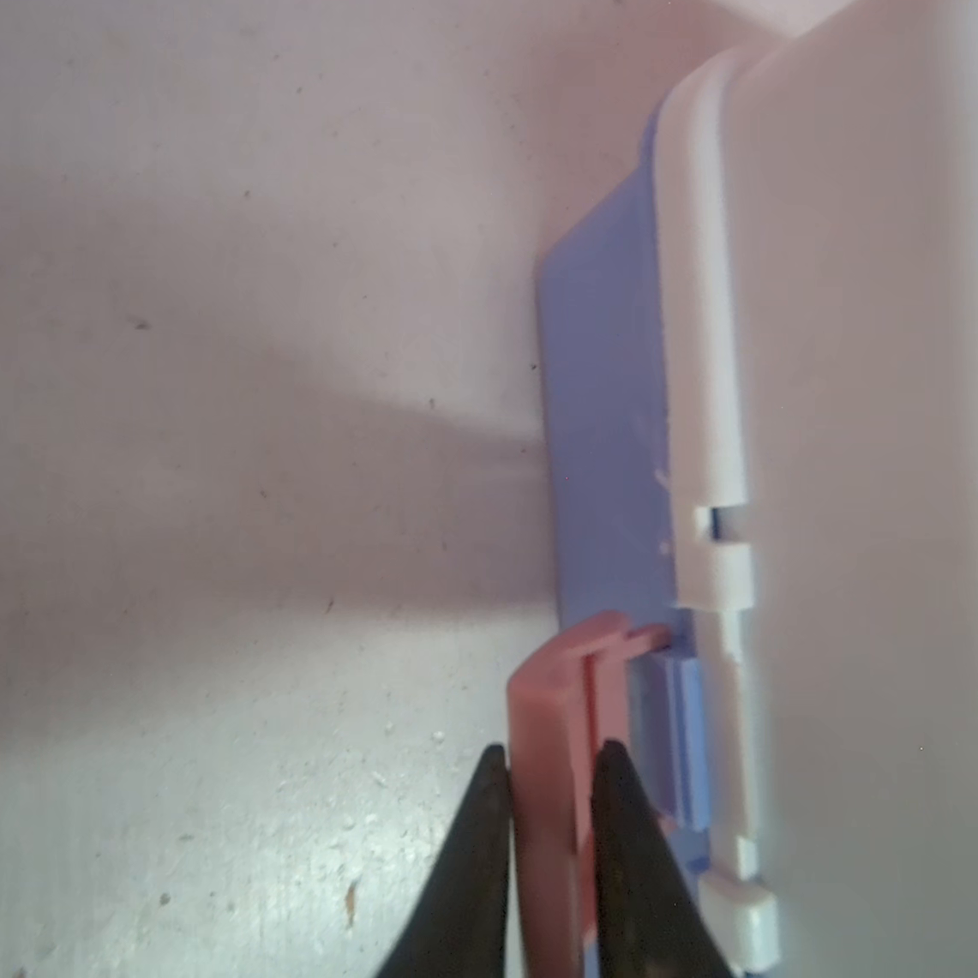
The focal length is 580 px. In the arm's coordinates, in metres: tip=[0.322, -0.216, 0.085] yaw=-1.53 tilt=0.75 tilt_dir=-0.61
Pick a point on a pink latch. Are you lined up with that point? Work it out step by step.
Pink latch: at (541, 705)
Where the gripper would land if lowered straight down: (544, 786)
Error right in the picture ~ -0.002 m
Error up in the picture ~ 0.012 m
Picture right, in the arm's axes = (cos(yaw), sin(yaw)) = (cos(-1.53), sin(-1.53)) = (0.041, -0.999)
Picture up, in the arm's axes = (-sin(yaw), cos(yaw)) = (0.999, 0.041)
Move = error right * picture right + error up * picture up = -0.002 * (0.041, -0.999) + 0.012 * (0.999, 0.041) = (0.012, 0.002) m
New position = tip + move = (0.322, -0.216) + (0.012, 0.002) = (0.334, -0.214) m
Length of the move = sqrt(0.012**2 + 0.002**2) = 0.012 m
Lined up (within 0.02 m)? 0.012 < 0.02, so yes
